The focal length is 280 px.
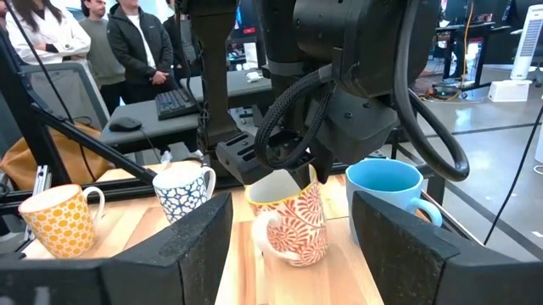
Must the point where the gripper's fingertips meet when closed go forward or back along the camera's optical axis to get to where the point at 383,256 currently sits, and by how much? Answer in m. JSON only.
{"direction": "back", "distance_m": 0.027}

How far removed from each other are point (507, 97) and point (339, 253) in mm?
4420

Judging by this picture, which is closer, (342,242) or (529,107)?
(342,242)

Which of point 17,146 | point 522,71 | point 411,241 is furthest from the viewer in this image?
point 522,71

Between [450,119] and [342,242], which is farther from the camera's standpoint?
[450,119]

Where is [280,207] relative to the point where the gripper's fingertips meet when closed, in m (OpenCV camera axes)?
(0.001, 0.039, 0.182)

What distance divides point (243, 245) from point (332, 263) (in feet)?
0.537

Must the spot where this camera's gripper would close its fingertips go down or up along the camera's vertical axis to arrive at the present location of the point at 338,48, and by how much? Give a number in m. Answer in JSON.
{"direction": "up", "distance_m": 0.076}

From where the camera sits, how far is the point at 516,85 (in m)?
3.430

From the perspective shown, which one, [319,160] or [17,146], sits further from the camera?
[17,146]

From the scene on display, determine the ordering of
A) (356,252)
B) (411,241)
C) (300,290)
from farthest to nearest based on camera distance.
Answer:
(356,252) > (300,290) > (411,241)

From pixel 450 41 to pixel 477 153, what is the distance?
2409 mm

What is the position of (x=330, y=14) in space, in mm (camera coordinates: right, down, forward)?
(35, -80, 157)

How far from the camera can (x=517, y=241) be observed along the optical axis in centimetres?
146.2

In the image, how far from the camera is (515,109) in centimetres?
324.6

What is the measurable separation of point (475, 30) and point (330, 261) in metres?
4.742

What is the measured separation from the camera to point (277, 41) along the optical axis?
215 millimetres

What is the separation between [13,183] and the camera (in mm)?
1157

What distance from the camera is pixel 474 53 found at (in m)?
3.888

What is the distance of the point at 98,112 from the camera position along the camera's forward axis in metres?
1.463

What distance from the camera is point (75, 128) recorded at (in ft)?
1.833

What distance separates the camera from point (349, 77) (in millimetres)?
150

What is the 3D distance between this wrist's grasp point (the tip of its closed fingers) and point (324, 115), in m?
0.130

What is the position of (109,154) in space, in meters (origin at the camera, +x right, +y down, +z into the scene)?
(-0.341, 0.004, 0.577)

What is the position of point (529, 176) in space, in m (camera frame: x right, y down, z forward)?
(1.926, 0.178, 2.007)

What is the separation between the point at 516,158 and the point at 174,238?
3000 millimetres

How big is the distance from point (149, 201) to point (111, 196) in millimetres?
96
